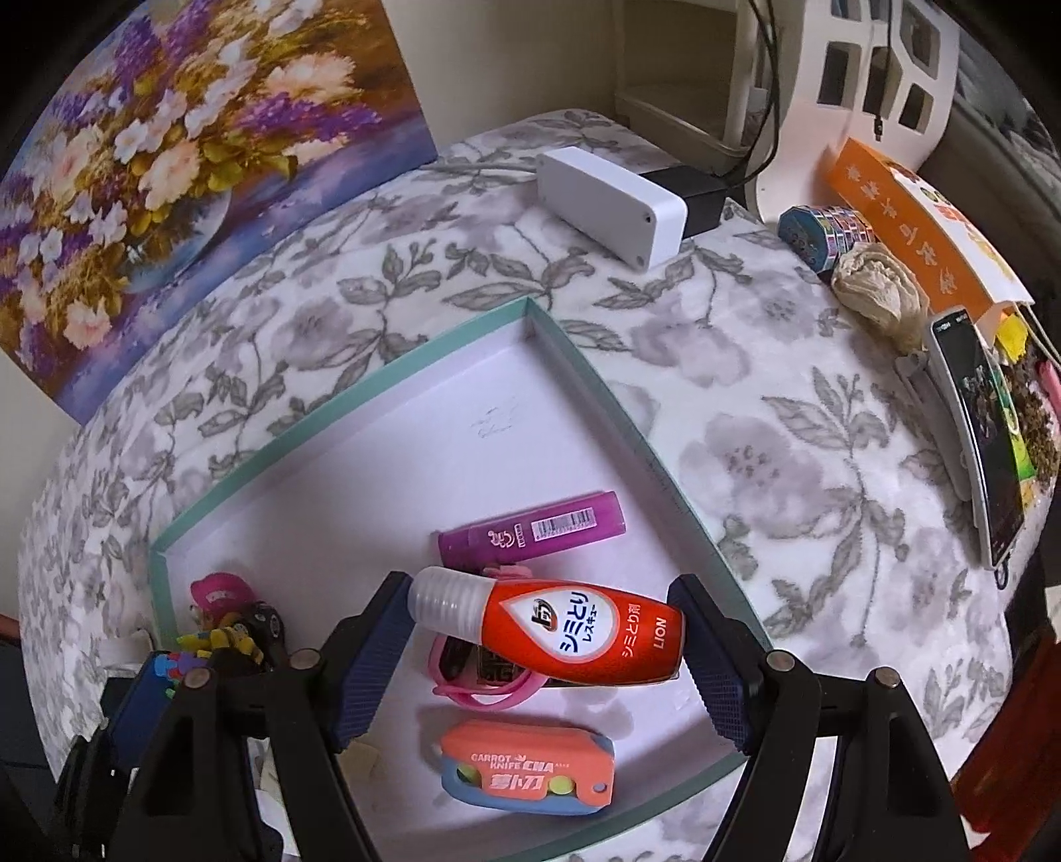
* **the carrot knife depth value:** 12.5 centimeters.
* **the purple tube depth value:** 16.9 centimeters.
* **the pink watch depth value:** 14.6 centimeters.
